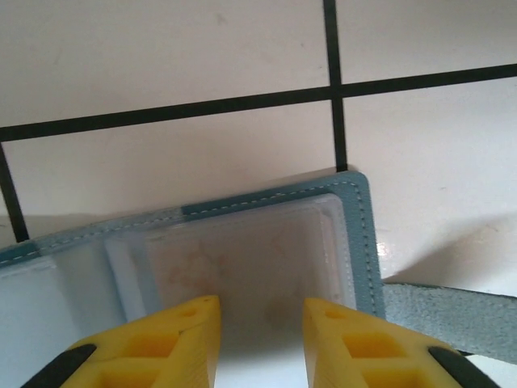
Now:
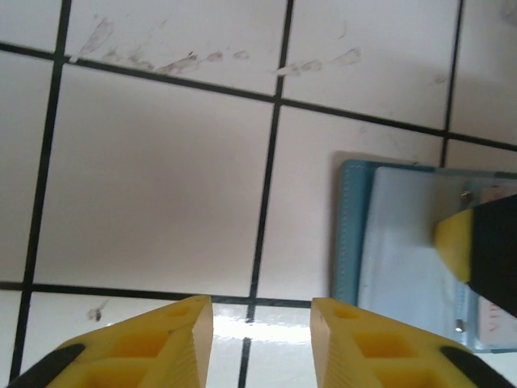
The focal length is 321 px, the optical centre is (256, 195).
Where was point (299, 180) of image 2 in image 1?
out of view
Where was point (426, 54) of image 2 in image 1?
out of view
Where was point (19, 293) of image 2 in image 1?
out of view
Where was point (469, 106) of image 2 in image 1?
[23, 58]
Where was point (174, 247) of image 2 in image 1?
out of view
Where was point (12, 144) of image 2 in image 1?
out of view
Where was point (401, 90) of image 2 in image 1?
out of view
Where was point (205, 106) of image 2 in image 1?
out of view
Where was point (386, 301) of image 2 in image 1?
out of view
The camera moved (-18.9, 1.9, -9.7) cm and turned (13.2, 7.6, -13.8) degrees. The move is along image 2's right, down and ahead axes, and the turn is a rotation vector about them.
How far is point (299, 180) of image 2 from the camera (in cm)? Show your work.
Match in image 1: out of view, so can't triangulate
Depth by eye ≈ 16.2 cm
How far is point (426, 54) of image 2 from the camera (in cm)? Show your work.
Match in image 1: out of view, so can't triangulate
Depth by eye ≈ 17.7 cm
